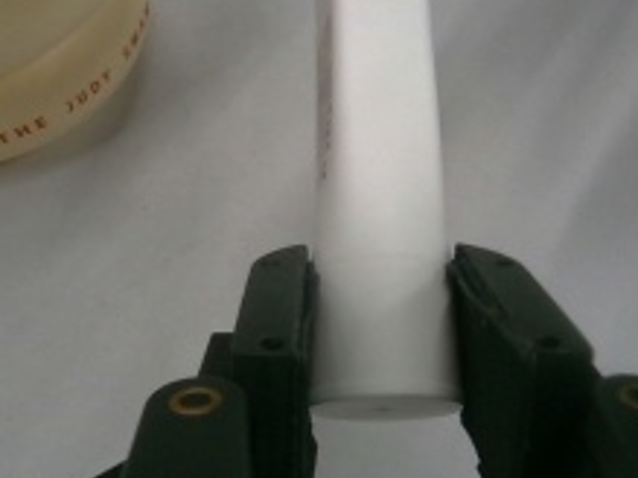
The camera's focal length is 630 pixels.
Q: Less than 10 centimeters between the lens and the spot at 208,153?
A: no
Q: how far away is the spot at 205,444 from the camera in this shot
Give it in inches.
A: Looks like 2.4 inches.
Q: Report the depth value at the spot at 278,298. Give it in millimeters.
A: I'd say 79 millimeters.
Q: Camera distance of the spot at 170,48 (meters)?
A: Close to 0.187 meters.
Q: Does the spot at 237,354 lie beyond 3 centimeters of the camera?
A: yes
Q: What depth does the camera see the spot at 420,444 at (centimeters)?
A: Its depth is about 16.2 centimeters.
